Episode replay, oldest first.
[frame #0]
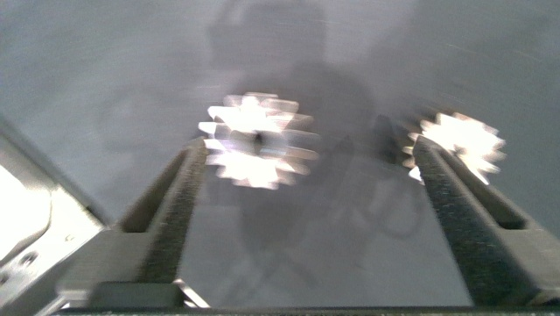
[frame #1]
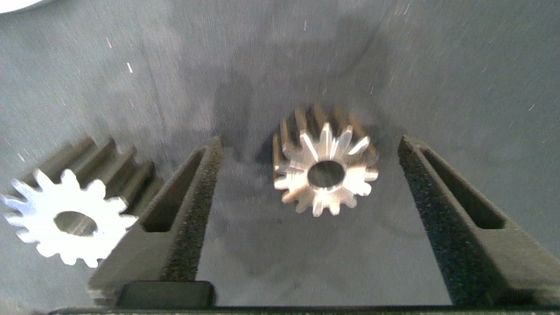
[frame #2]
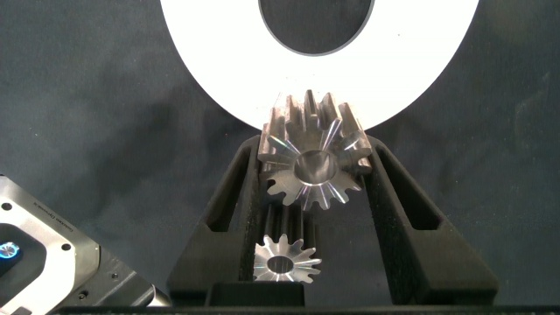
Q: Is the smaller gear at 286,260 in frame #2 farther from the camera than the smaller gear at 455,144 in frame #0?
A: Yes.
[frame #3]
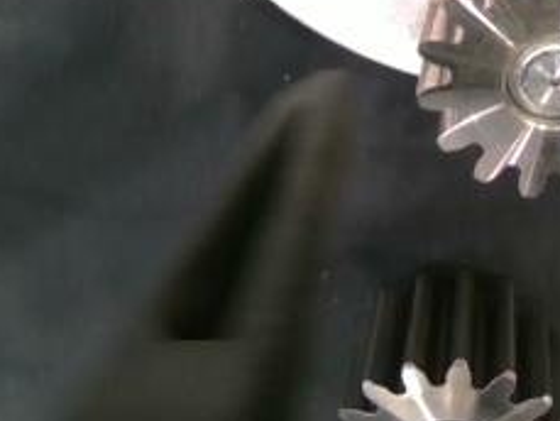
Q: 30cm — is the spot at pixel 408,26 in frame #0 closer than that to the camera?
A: Yes.
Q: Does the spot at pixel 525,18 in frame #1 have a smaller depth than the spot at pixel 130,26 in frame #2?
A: Yes.
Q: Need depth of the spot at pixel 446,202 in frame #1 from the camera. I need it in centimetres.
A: 8.7cm.
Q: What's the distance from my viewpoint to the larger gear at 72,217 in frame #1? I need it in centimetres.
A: 11.5cm.
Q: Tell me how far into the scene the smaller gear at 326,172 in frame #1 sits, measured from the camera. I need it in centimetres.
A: 11.5cm.
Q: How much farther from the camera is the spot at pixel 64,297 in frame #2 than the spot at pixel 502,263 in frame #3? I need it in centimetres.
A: 11.4cm.
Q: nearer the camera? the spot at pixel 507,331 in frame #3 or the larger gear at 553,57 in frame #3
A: The larger gear at 553,57 in frame #3.
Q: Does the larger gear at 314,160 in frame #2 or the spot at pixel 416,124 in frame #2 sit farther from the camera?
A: The spot at pixel 416,124 in frame #2.
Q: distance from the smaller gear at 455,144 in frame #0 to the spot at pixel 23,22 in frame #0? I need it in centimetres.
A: 23.2cm.
